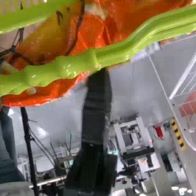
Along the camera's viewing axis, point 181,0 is 7.0 in out.
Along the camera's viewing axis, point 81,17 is 7.1 in out.
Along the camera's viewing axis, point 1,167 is 44.8 in out.
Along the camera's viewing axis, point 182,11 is 6.1 in out.
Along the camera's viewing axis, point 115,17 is 7.4 in out.
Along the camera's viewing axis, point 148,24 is 6.0 in out.
